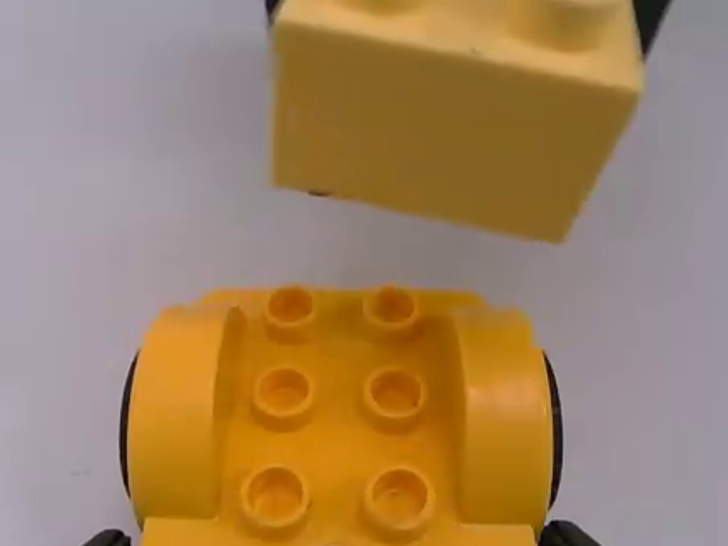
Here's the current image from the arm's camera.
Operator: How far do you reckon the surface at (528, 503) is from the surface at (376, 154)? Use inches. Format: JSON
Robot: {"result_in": 1.9}
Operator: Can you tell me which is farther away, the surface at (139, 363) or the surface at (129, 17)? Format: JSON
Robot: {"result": "surface at (129, 17)"}
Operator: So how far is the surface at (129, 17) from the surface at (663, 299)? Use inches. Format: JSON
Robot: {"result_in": 7.0}
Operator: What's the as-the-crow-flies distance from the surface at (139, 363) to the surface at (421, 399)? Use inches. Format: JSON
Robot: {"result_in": 1.5}
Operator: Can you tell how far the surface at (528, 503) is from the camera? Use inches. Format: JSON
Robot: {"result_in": 3.3}
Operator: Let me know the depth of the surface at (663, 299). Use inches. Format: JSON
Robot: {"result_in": 5.6}
